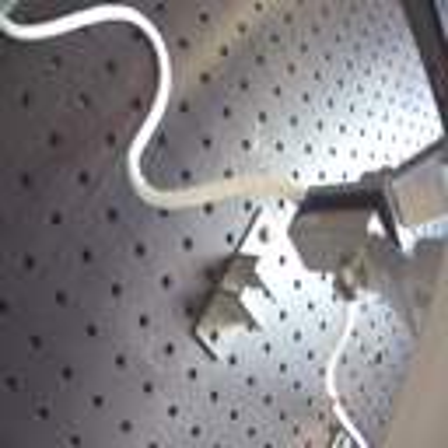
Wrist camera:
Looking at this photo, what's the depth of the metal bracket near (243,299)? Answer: The z-distance from the camera to the metal bracket near (243,299) is 238 mm.
